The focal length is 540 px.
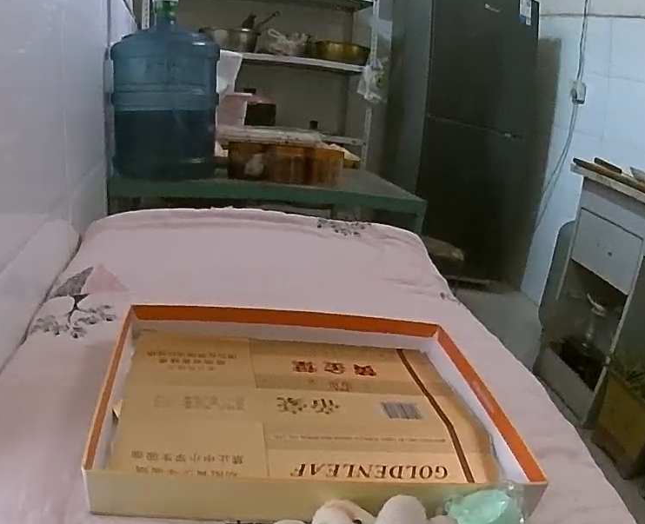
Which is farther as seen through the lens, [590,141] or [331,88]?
[331,88]

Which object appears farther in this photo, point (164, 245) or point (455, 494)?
point (164, 245)

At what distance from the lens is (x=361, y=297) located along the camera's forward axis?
65.9 centimetres

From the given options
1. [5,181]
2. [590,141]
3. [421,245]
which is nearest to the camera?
[5,181]

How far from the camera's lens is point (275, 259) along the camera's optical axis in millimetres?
746

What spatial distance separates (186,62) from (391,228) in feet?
2.220

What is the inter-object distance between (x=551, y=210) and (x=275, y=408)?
8.203 ft

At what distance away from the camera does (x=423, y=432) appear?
1.277 feet

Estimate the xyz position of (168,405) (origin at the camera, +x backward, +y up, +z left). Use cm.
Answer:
(-36.9, -10.5, 11.3)

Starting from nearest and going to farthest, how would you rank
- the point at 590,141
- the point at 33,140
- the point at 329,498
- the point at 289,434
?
1. the point at 329,498
2. the point at 289,434
3. the point at 33,140
4. the point at 590,141

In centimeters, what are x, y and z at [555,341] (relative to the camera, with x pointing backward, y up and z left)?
(-180.4, -22.0, -85.2)

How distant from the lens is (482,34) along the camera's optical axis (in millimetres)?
2245

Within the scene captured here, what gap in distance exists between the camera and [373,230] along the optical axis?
931mm

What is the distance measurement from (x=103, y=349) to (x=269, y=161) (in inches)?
38.60

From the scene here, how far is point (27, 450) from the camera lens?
300 mm

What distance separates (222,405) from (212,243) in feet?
1.390

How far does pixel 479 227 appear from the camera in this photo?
8.441 ft

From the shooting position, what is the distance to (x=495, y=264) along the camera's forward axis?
2.673 metres

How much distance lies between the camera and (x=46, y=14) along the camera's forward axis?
58.5 cm

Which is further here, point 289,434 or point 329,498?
point 289,434

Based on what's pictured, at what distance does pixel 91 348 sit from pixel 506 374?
418 millimetres

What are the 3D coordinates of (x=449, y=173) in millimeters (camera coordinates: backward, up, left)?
(-2435, 432, -600)

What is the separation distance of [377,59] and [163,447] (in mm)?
2345
